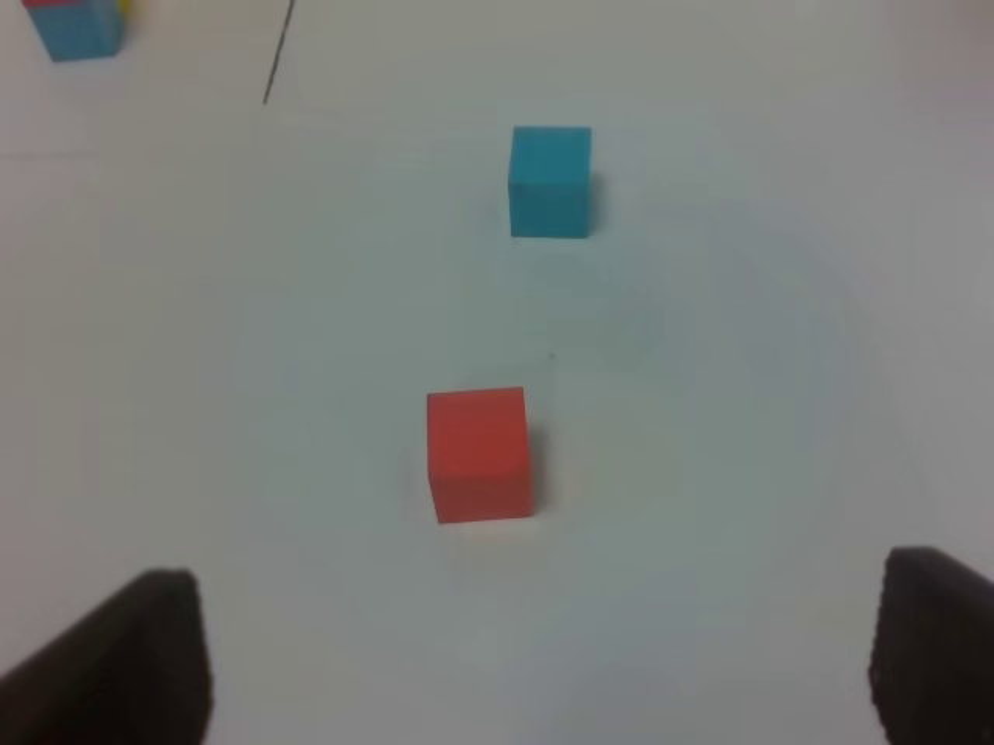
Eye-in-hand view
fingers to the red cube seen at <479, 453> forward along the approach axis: 8.9 inches
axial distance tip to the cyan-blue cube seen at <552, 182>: 14.2 inches
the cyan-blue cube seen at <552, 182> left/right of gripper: right
